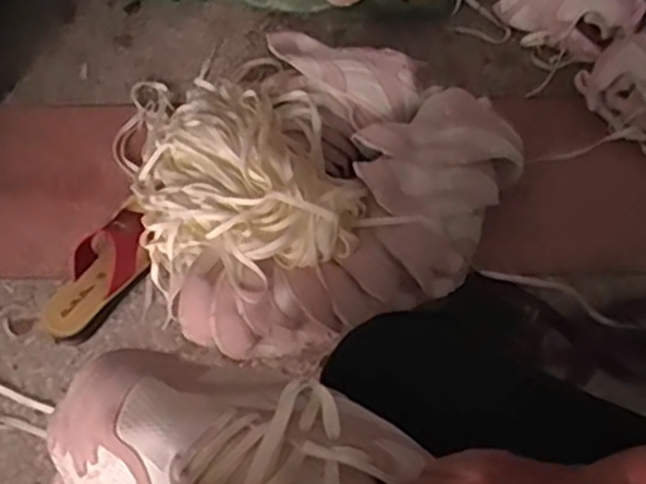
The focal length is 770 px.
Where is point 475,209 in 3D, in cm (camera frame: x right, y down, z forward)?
(18.5, -3.9, 93.3)

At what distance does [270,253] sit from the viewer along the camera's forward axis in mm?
835

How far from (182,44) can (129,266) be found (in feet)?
1.56

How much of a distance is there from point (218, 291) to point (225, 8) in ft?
2.15

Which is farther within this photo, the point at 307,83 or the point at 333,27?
the point at 333,27

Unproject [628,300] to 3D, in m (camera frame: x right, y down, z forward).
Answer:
(0.386, 0.074, 0.968)

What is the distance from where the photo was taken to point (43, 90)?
4.008ft

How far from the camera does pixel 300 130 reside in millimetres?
961

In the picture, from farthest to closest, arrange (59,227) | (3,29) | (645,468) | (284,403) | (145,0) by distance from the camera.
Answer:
(145,0) > (3,29) > (59,227) > (284,403) > (645,468)

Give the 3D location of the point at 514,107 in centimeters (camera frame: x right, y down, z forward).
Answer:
(32.1, -22.5, 129.4)

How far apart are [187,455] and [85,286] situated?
0.61m

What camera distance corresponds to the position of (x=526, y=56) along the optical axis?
1211mm

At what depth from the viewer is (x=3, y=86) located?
1.21 meters

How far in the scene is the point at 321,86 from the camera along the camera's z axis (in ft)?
3.23

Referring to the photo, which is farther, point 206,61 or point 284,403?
point 206,61

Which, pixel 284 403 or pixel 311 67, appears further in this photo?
pixel 311 67

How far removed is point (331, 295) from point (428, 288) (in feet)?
0.36

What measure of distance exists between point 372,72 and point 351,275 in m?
0.30

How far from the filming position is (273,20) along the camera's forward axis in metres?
1.29

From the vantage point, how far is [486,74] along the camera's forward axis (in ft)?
4.22

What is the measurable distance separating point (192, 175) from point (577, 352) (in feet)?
1.69

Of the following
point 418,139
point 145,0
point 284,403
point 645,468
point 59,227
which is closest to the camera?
point 645,468

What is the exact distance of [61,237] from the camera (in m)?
1.07
